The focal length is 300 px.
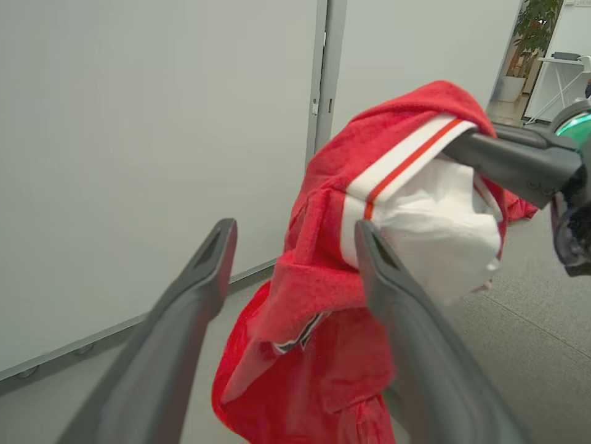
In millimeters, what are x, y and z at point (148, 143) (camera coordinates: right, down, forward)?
(-258, -139, 530)

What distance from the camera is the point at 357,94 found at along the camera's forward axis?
802 millimetres

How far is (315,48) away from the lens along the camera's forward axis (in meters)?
0.67

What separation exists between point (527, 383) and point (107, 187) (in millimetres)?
679

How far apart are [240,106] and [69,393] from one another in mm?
631

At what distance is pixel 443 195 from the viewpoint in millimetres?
143

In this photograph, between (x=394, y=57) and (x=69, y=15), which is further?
(x=394, y=57)

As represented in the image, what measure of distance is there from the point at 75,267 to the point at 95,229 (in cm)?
8.3

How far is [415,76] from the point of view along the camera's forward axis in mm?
915

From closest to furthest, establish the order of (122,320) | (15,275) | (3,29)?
(3,29)
(15,275)
(122,320)

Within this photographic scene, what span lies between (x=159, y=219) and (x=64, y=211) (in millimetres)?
160

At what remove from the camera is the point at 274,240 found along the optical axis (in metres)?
0.82

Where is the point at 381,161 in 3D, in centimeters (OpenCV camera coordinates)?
(3.8, -2.7, 13.7)

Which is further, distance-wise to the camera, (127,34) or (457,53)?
(457,53)

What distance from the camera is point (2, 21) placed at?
0.35 metres

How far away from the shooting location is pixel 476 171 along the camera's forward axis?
15.4 cm

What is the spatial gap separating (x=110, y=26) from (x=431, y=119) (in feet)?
1.61

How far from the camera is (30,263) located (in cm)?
48.6

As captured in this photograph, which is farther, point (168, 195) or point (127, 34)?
point (168, 195)

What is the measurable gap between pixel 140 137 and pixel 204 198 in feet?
0.57

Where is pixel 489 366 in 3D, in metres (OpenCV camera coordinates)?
(0.246, 0.183, 0.374)

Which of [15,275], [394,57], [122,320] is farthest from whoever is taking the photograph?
[394,57]

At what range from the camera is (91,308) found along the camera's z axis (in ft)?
1.92
